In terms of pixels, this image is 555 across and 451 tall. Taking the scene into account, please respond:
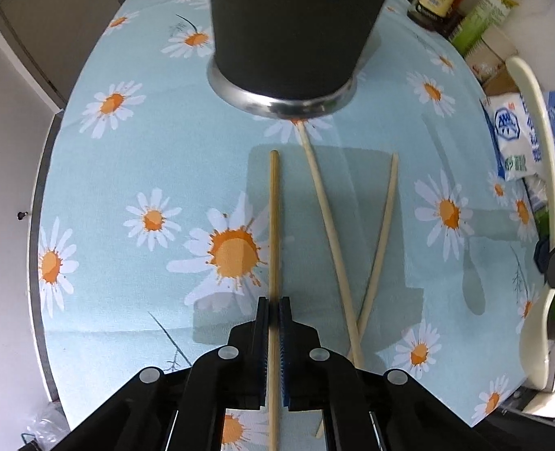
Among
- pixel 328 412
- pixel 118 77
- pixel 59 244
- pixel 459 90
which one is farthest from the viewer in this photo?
pixel 459 90

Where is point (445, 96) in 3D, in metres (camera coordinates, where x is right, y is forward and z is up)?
(0.175, 0.194, 0.139)

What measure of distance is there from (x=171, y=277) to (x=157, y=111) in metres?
0.119

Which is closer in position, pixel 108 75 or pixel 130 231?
pixel 130 231

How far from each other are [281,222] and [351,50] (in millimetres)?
116

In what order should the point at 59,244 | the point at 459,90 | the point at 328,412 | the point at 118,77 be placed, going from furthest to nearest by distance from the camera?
the point at 459,90 → the point at 118,77 → the point at 59,244 → the point at 328,412

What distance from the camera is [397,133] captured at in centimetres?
16.9

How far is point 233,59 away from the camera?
0.432 feet

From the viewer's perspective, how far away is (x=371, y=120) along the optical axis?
169mm

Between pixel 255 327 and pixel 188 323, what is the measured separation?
49mm

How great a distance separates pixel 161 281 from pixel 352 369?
10.8 centimetres

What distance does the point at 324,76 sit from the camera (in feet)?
0.451

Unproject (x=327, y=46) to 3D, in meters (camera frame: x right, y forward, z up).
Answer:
(0.028, 0.112, 0.100)

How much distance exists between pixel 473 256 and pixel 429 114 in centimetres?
12.9

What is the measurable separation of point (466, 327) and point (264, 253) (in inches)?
6.25

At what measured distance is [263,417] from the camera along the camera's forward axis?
0.369 feet

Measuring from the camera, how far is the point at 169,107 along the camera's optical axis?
15.6 centimetres

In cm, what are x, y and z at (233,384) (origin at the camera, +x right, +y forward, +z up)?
(-1.4, 6.8, -5.1)

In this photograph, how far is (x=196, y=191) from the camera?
14.2 cm

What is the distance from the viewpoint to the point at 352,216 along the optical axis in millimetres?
147

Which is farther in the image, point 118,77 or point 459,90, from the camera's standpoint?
point 459,90

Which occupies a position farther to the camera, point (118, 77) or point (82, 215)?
point (118, 77)

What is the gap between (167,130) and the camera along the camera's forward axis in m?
0.151
